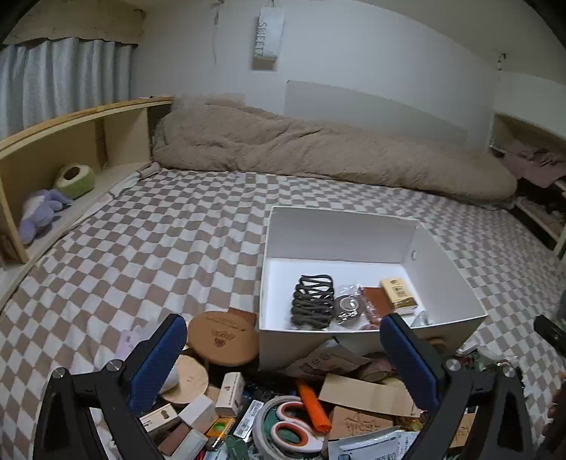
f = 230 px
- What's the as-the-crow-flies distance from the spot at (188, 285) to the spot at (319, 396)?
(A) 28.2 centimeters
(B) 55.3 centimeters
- (A) 28.2 centimeters
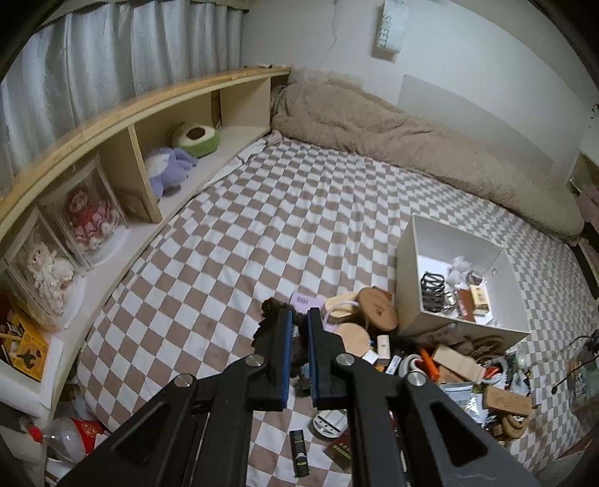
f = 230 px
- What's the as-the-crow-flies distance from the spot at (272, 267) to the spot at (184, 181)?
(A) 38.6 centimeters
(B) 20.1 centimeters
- (A) 38.6 centimeters
